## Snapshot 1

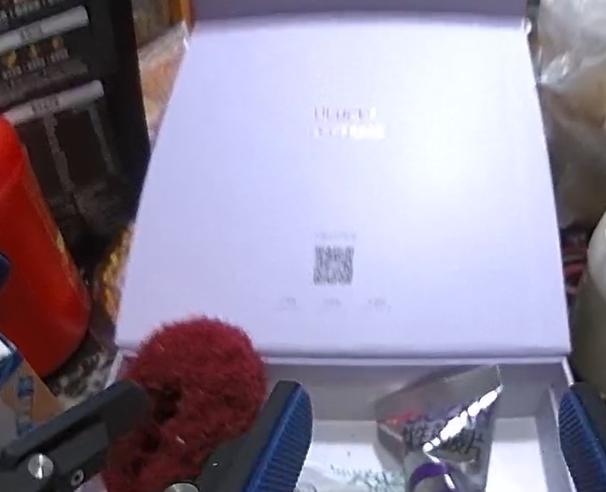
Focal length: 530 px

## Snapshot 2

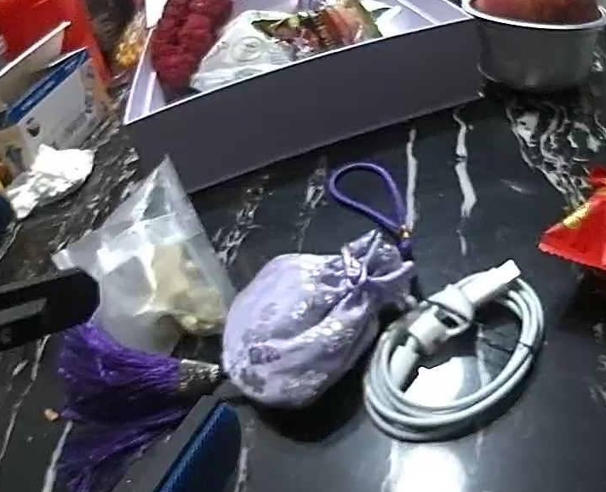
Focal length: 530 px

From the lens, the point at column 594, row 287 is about 19 centimeters away.
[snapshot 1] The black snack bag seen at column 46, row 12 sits 28 centimeters from the camera.
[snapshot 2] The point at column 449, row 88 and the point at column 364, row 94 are 6 centimeters apart.
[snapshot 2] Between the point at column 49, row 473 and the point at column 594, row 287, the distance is 25 centimeters.
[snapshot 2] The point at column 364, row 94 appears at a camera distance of 31 centimeters.
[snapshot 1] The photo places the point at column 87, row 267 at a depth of 37 centimeters.
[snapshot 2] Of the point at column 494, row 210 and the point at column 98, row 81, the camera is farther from the point at column 98, row 81.
